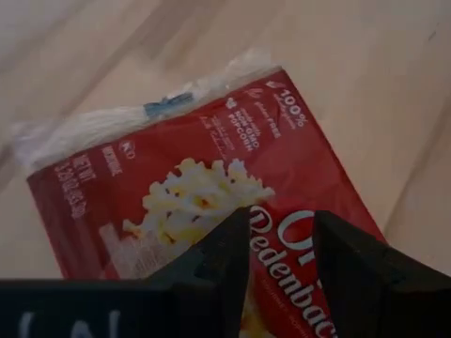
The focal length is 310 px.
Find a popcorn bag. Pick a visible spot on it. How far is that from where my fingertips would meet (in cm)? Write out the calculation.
Where the fingertips would meet: pixel (285, 225), depth ≈ 11.0 cm
Popcorn bag: pixel (144, 172), depth ≈ 9.9 cm
Ahead = object depth - fingertip depth = 9.9 - 11.0 = -1.1 cm
Right of the fingertips ≈ -4.7 cm
Down from the fingertips ≈ -1.9 cm
Total distance = √(ahead² + right² + down²) = √((-1.1)² + (-4.7)² + (-1.9)²) = 5.2 cm
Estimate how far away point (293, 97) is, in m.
0.112
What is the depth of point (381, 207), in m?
0.121
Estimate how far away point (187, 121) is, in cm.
10.5
